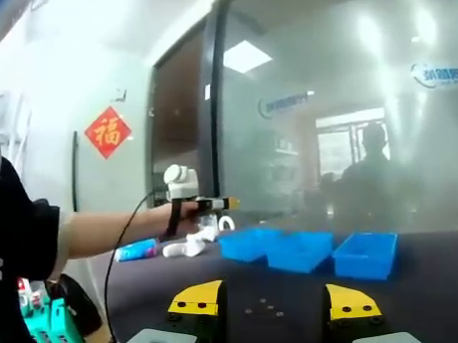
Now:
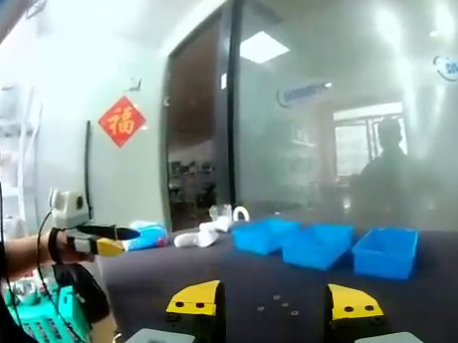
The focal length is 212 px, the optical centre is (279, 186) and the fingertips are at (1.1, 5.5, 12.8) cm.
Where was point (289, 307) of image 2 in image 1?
[274, 309]
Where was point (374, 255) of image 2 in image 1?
[354, 258]
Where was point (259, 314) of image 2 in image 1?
[246, 317]
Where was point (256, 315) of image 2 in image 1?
[244, 318]
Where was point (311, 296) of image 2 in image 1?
[295, 299]
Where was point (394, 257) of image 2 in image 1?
[374, 259]
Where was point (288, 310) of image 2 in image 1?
[273, 312]
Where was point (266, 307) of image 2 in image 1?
[253, 310]
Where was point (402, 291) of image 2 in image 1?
[386, 292]
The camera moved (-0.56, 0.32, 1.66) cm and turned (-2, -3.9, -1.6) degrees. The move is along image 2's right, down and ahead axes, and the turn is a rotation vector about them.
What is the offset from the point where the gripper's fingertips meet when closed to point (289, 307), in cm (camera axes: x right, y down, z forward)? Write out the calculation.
Same point in image 1: (274, 309)
Lens distortion: too large to triangulate
Depth ≈ 27.1 cm
Right of the camera ≈ 1.4 cm
Down from the camera ≈ 17.6 cm
From the fingertips = (right, down, depth) − fingertips = (1.4, 17.6, 27.1) − (1.1, 5.5, 12.8) = (0.3, 12.1, 14.3) cm
Would closing now pinch that exact spot? no
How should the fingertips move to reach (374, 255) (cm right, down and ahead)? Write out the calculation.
Same point in image 1: (354, 258)
Lens distortion: too large to triangulate
Depth ≈ 33.3 cm
Right of the camera ≈ 16.8 cm
Down from the camera ≈ 12.1 cm
From the fingertips = (right, down, depth) − fingertips = (16.8, 12.1, 33.3) − (1.1, 5.5, 12.8) = (15.7, 6.6, 20.5) cm
Would closing now pinch that exact spot? no
